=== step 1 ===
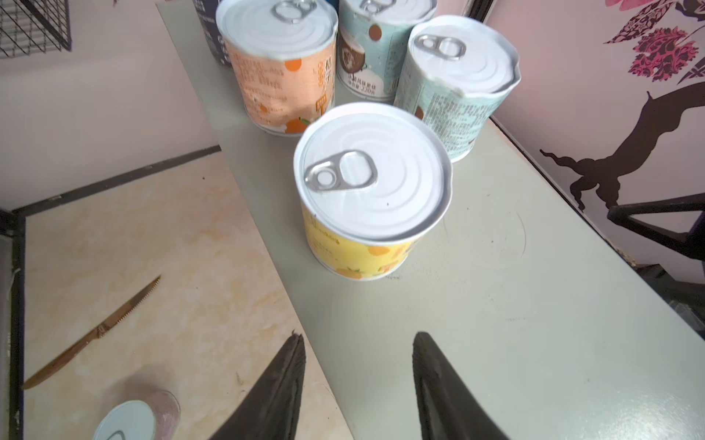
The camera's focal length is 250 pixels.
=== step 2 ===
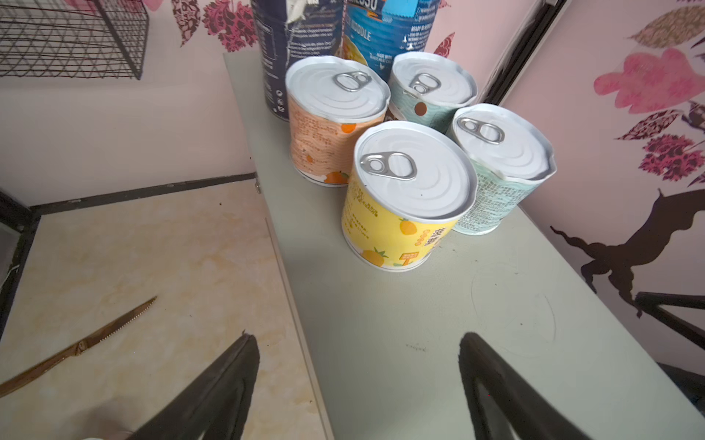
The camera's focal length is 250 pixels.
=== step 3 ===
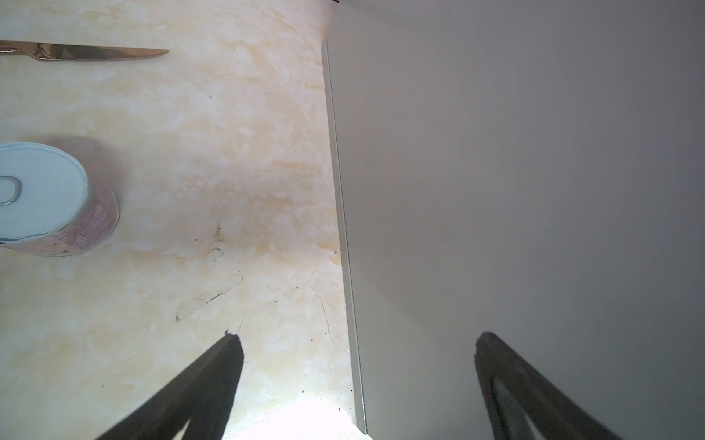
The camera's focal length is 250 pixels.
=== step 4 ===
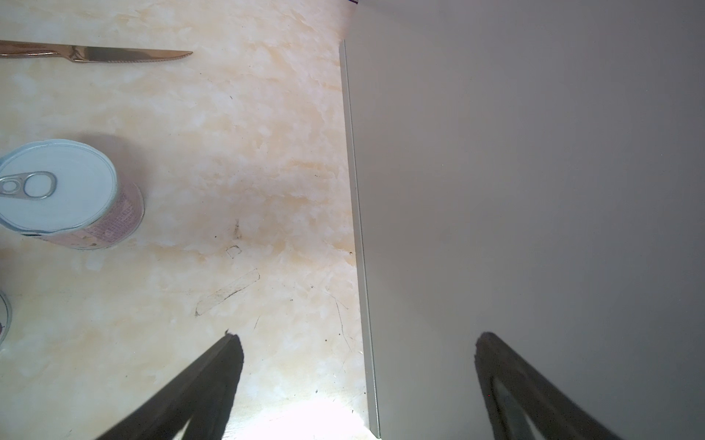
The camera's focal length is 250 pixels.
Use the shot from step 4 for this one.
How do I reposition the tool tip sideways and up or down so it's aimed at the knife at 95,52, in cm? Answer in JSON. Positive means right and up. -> {"right_cm": -30, "up_cm": 11}
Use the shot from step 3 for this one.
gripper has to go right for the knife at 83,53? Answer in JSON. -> {"estimate": false}
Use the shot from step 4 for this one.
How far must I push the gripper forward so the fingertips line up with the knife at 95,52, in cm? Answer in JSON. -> {"estimate_cm": 27}
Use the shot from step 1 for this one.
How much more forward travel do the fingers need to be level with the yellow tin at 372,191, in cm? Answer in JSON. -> {"estimate_cm": 4}
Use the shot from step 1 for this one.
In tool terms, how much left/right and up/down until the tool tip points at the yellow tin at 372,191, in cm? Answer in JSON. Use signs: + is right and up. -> {"right_cm": 1, "up_cm": 4}
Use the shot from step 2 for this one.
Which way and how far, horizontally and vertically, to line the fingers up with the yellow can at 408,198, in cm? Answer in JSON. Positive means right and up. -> {"right_cm": 3, "up_cm": 3}
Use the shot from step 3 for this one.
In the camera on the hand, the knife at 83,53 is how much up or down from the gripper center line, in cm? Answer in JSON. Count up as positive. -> {"up_cm": 11}
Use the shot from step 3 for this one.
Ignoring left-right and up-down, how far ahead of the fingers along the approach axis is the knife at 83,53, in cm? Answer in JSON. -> {"estimate_cm": 26}
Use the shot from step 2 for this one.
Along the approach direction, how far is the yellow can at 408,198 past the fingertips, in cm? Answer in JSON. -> {"estimate_cm": 6}
